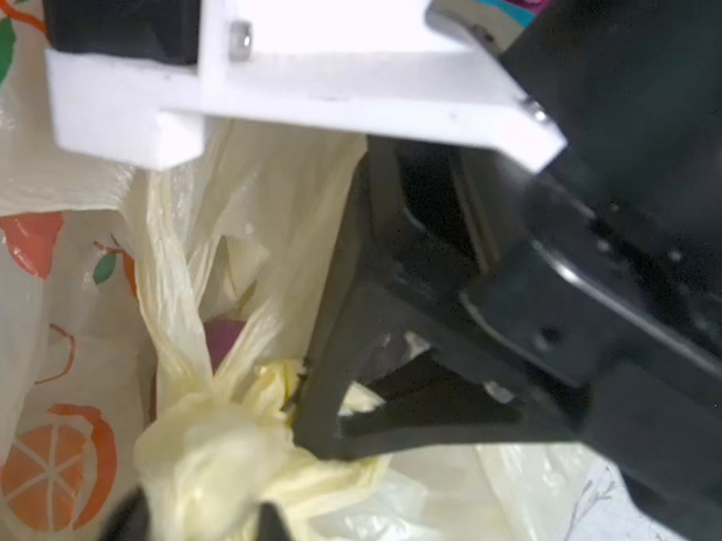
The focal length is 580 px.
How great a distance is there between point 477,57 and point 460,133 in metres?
0.020

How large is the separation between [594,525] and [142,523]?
0.277 metres

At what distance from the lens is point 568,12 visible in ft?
0.371

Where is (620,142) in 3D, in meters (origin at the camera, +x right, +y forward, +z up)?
(0.040, 0.109, 0.021)

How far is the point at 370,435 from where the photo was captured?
0.541 ft

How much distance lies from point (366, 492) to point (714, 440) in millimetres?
103

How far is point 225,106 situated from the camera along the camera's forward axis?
3.87 inches

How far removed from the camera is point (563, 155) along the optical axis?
0.363ft

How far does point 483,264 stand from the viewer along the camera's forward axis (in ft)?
0.306

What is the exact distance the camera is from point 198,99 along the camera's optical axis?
98 millimetres

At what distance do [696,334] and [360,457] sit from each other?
0.097m

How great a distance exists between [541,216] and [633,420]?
30 mm

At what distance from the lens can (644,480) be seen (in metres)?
0.109

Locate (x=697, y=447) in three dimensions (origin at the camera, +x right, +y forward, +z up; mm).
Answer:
(45, 103, -23)

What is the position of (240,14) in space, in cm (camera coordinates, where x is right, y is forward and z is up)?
(-2.2, 9.9, 4.3)

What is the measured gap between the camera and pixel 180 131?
0.349ft

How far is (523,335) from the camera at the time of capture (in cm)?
9.1
